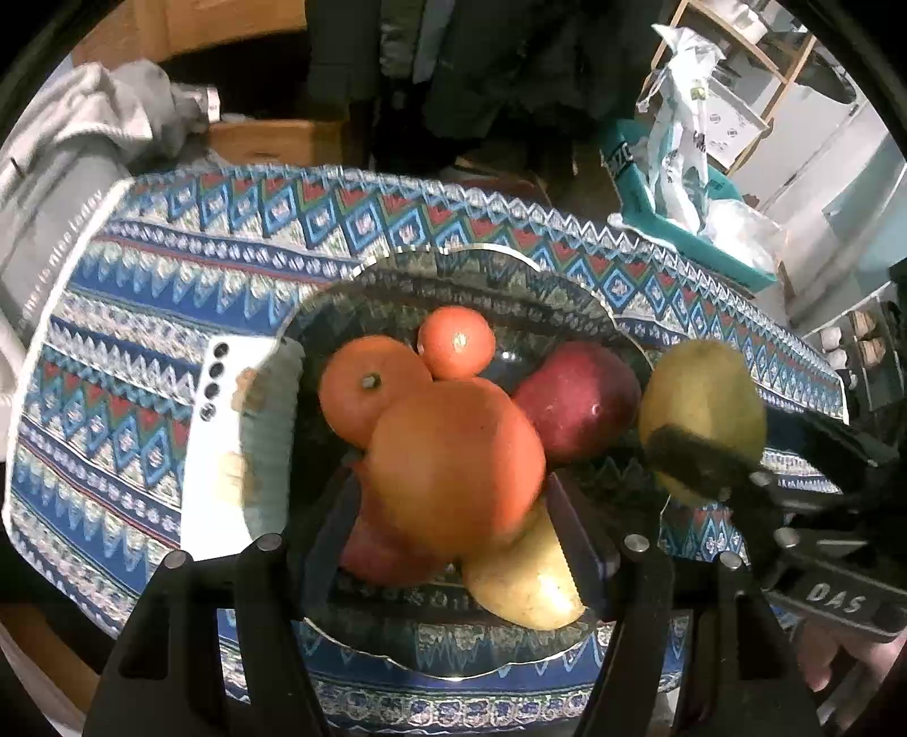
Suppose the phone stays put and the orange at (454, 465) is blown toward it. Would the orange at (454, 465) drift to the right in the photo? no
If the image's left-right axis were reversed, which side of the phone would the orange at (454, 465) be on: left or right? left
